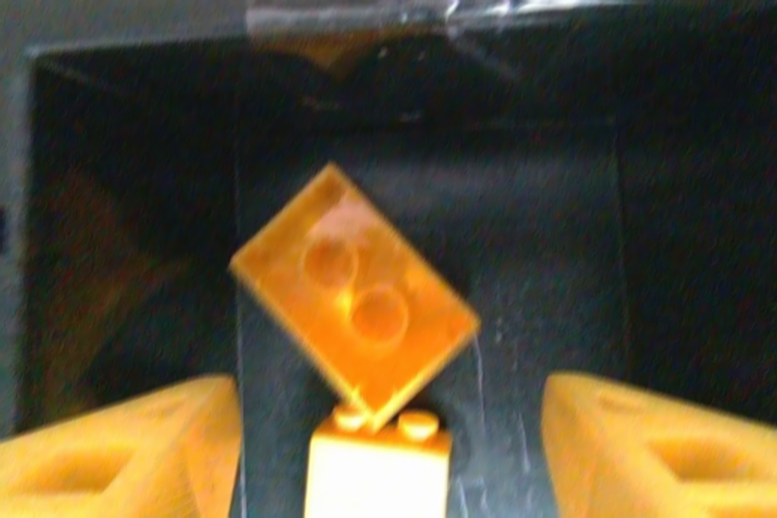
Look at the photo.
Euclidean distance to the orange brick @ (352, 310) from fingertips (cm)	3.1
